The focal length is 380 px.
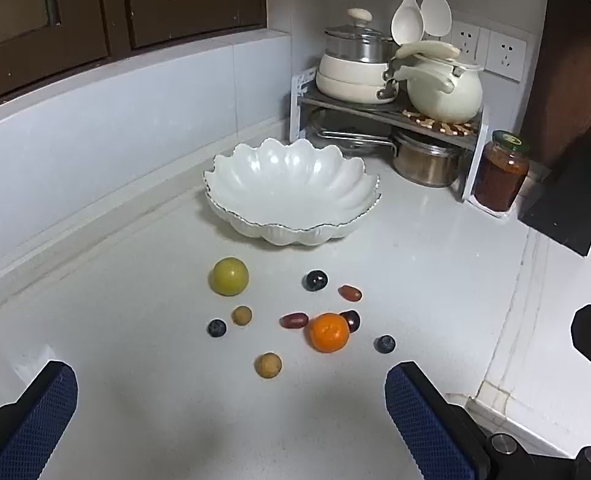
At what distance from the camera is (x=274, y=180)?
0.681 m

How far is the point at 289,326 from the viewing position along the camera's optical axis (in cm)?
44.1

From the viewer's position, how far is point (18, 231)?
0.427 m

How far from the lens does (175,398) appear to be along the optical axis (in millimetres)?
357

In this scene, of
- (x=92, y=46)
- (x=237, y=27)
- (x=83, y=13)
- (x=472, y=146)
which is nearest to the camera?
(x=83, y=13)

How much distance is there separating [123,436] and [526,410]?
46.0 cm

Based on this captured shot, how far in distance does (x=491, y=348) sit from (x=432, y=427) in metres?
0.428

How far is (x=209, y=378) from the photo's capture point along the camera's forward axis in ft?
1.249

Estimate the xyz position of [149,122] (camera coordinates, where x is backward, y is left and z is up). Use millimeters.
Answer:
(-552, 230, 194)

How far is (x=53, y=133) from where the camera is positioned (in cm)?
41.8

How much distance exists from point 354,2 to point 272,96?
29.0 cm

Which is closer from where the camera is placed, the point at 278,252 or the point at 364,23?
the point at 278,252

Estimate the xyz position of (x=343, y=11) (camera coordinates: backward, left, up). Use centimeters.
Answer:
(-77.2, -13.6, 53.7)

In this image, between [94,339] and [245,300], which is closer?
[94,339]

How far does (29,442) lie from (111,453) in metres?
0.306

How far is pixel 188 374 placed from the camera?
38.2 centimetres

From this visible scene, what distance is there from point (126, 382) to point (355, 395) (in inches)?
9.93

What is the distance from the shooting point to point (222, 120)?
69.4cm

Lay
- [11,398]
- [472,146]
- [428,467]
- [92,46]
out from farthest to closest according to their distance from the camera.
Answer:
[472,146]
[92,46]
[11,398]
[428,467]

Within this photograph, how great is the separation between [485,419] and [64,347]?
0.521 metres

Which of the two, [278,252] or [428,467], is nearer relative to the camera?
[428,467]

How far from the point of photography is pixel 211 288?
486 mm

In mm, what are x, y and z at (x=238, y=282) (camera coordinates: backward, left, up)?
(-464, 71, -53)
